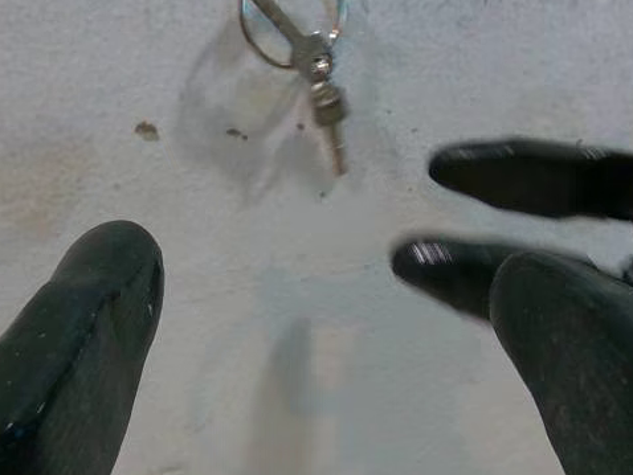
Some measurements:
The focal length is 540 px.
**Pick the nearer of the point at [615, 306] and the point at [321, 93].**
The point at [615, 306], I think.

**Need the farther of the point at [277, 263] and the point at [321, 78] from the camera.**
The point at [277, 263] is the farther one.

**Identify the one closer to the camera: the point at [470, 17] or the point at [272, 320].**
The point at [470, 17] is nearer.

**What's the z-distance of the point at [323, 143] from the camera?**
About 9.3 inches from the camera.

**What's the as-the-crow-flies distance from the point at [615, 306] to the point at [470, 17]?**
It's about 7.5 inches.

